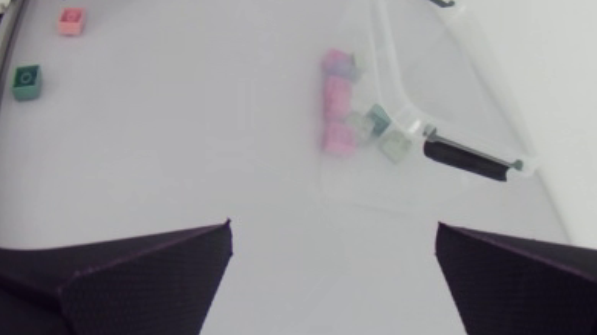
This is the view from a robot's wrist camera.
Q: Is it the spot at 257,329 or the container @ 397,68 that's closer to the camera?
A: the container @ 397,68
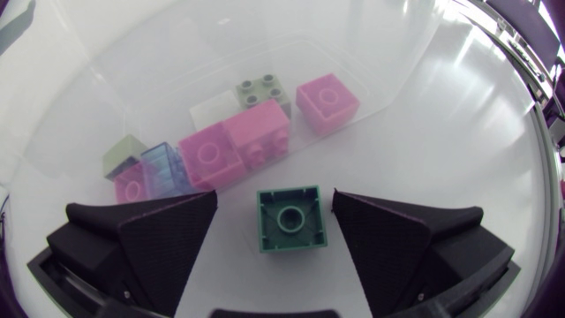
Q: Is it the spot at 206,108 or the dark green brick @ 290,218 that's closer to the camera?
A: the dark green brick @ 290,218
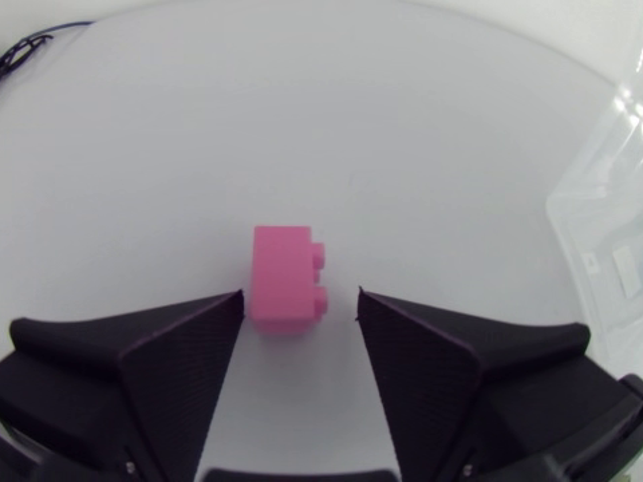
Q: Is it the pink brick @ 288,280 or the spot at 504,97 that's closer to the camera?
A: the pink brick @ 288,280
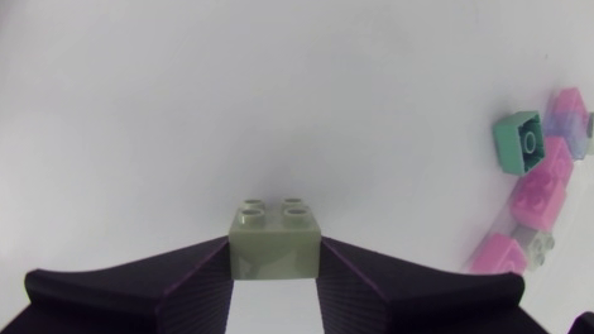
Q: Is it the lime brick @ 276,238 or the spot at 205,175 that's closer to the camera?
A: the lime brick @ 276,238
